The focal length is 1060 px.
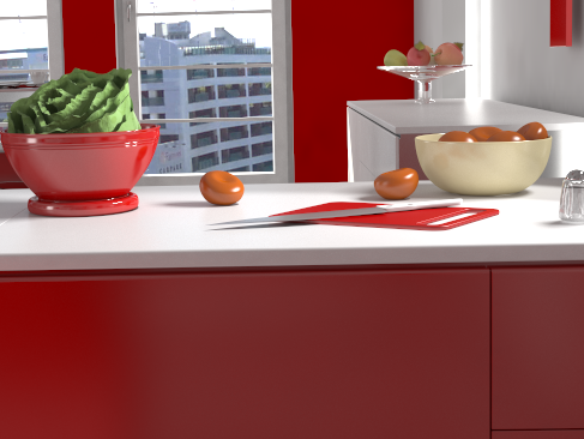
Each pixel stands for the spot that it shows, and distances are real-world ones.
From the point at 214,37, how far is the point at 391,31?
3.33ft

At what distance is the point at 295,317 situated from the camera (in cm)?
120

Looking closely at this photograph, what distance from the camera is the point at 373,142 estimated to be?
3.72 meters

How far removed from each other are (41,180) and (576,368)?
73 cm

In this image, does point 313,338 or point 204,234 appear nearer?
point 313,338

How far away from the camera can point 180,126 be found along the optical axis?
6.17 metres

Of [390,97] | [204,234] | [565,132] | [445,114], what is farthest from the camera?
[390,97]

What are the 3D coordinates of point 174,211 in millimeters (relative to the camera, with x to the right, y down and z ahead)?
(-165, -11, 1484)

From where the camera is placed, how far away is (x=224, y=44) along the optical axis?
20.0ft

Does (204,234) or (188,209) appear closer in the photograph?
(204,234)

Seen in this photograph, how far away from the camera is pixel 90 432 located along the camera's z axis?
1.22 meters

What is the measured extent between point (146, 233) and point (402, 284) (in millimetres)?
324

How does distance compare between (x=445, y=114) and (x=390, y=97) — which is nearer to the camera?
(x=445, y=114)

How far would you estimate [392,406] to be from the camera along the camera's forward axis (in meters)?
1.22

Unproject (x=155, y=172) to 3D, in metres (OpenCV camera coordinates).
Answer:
(-0.80, -0.28, 6.21)

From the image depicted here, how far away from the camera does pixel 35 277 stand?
119cm

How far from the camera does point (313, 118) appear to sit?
6.06 m

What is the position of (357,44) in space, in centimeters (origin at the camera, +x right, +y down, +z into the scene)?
(37, -99, 600)

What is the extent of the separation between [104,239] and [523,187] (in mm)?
652

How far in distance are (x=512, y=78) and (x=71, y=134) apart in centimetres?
345

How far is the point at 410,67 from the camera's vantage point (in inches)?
170

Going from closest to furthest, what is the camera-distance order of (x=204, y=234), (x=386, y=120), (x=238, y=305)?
(x=238, y=305) → (x=204, y=234) → (x=386, y=120)

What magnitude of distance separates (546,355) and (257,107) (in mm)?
5037
